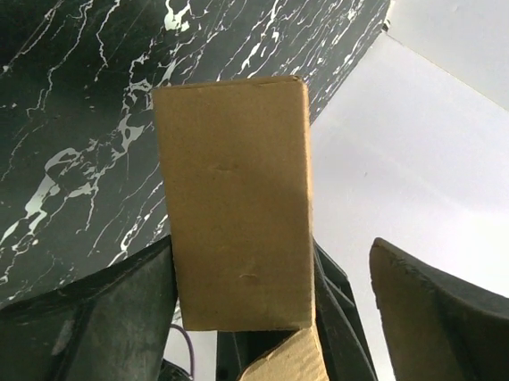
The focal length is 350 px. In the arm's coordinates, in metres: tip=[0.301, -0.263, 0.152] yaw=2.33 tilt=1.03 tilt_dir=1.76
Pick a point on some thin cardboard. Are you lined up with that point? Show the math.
Thin cardboard: at (235, 136)
Going straight down, the gripper lands at: (48, 78)
Error right in the picture ≈ 0.017 m
Error up in the picture ≈ 0.043 m, after correcting for the viewing angle (in raw pixels, the point is below the landing spot)
Picture right, in the arm's axes = (cos(yaw), sin(yaw)) = (cos(2.33), sin(2.33)) = (-0.688, 0.725)
Picture up, in the arm's axes = (-sin(yaw), cos(yaw)) = (-0.725, -0.688)
Move = error right × picture right + error up × picture up = 0.017 × (-0.688, 0.725) + 0.043 × (-0.725, -0.688) = (-0.043, -0.017) m
New position = tip + move = (0.301, -0.263) + (-0.043, -0.017) = (0.258, -0.280) m
Length of the move = √((-0.043)² + (-0.017)²) = 0.046 m
Lined up (within 0.02 m)? 0.046 ≥ 0.02, so no
